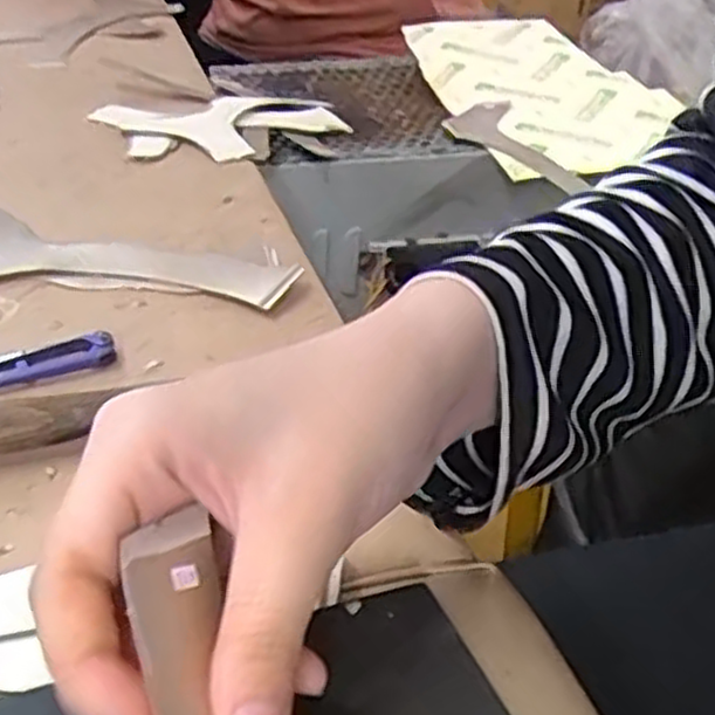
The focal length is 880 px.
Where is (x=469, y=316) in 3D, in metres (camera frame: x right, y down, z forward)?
(0.030, -0.011, 0.243)

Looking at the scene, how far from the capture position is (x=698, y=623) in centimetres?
44.6

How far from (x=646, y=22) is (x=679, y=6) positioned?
85 millimetres

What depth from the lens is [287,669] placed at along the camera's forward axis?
182mm

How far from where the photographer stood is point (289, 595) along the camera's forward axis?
7.35 inches

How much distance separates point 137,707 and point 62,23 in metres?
0.76

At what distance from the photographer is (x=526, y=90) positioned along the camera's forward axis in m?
0.75

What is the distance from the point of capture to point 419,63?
2.539 feet

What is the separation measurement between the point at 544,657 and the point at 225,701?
12.9cm

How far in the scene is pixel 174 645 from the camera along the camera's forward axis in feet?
0.60

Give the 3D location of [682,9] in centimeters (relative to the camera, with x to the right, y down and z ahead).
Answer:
(79.4, -84.8, 234.9)

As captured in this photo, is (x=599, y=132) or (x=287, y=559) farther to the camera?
(x=599, y=132)

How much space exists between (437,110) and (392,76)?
2.90 inches

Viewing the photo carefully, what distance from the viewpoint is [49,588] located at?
0.17 metres

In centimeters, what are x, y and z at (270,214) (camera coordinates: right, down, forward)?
(-4.9, -8.0, 50.4)

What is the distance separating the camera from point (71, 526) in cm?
18.0

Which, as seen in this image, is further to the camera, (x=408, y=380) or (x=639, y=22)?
(x=639, y=22)

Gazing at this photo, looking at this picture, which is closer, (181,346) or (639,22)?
(181,346)

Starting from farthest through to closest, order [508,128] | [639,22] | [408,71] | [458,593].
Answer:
1. [639,22]
2. [408,71]
3. [508,128]
4. [458,593]

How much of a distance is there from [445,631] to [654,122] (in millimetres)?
553

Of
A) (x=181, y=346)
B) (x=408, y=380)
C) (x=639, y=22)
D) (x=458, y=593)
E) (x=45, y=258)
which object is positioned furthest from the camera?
(x=639, y=22)

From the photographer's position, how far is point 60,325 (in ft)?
1.34

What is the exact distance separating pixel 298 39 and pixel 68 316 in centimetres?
73.9
